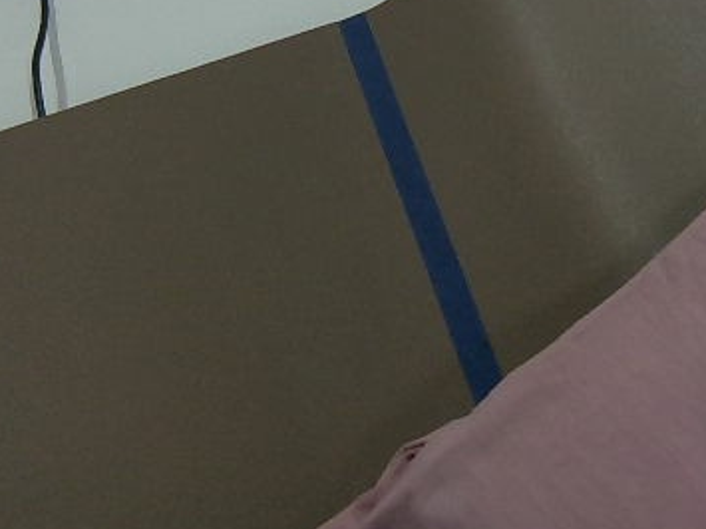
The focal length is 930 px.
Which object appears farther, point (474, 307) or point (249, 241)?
point (249, 241)

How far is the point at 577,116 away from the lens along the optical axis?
0.291 meters

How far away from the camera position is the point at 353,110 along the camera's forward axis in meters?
0.309

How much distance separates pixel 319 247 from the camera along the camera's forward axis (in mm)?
291

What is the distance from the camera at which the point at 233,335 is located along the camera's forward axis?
0.934 feet

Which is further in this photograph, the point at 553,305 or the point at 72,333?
the point at 72,333

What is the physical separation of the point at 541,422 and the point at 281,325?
8.2 cm

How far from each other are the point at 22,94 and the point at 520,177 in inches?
11.56

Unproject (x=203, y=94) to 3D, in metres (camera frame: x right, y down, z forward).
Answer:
(-0.051, -0.059, 0.322)

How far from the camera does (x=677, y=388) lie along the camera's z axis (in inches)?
9.92

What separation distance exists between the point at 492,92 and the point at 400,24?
43mm

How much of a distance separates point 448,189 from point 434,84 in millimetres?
40

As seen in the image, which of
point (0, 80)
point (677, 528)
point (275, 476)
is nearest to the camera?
point (677, 528)

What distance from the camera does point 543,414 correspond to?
256mm

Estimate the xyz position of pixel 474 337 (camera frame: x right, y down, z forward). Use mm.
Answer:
(35, 21, 269)

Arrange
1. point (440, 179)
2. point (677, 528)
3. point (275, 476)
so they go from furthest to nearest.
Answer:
point (440, 179)
point (275, 476)
point (677, 528)

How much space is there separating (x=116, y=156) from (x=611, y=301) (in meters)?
0.171

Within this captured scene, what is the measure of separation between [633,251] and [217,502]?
0.455ft

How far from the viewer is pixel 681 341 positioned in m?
0.257

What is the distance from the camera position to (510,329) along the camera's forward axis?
10.56 inches

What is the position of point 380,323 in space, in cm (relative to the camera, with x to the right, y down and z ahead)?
(0.8, 1.7, 27.7)

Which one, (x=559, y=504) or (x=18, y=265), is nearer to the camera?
(x=559, y=504)

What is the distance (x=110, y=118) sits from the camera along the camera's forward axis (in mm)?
326
